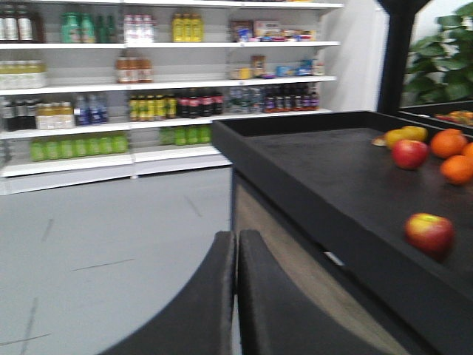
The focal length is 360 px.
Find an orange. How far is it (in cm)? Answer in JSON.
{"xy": [457, 168], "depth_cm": 93.5}
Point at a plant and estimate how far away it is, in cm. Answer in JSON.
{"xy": [440, 58], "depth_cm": 272.5}
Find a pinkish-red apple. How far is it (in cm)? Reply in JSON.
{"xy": [429, 232], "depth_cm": 58.3}
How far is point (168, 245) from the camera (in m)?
1.956
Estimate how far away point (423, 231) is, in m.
0.588
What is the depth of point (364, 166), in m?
1.103
